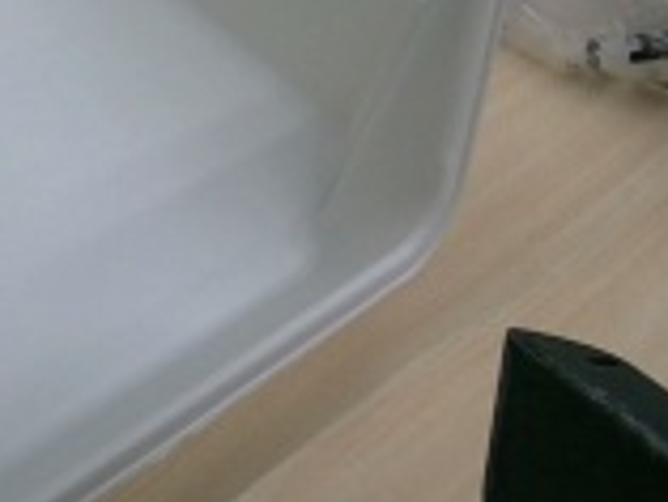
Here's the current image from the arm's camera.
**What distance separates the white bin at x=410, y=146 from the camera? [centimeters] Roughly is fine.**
19 cm

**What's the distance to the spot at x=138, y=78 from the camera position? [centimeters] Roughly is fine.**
24 cm

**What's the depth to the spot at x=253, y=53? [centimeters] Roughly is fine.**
25 cm

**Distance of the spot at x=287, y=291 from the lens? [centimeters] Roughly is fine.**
21 cm

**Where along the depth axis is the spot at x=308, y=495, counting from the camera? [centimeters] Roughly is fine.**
18 cm

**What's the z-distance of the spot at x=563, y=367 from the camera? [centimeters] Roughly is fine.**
10 cm

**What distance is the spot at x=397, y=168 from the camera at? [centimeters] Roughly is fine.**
19 cm

